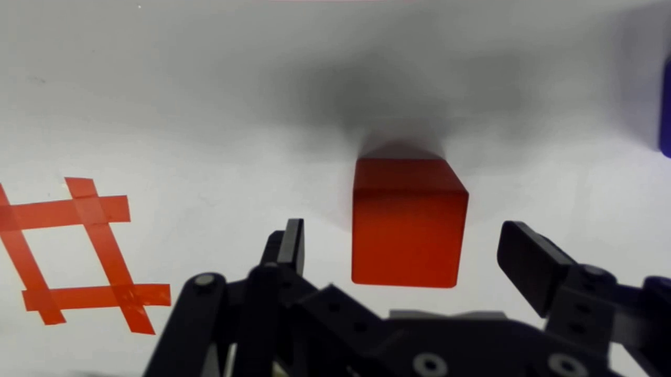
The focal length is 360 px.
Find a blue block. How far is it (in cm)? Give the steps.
Location: (666, 109)
Endpoints: (664, 63), (664, 155)
Span in pixels = 155 - 63 = 92 px
Real span: about 4.5 cm
Distance = focal length * real span / span in pixels = 360 * 4.5 / 92 = 17.6 cm
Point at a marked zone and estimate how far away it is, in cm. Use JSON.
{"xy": [73, 256], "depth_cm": 24.6}
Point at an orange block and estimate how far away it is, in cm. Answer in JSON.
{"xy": [409, 238], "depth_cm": 16.2}
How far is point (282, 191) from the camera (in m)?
0.214
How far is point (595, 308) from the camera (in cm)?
9.1
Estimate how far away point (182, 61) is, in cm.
19.2
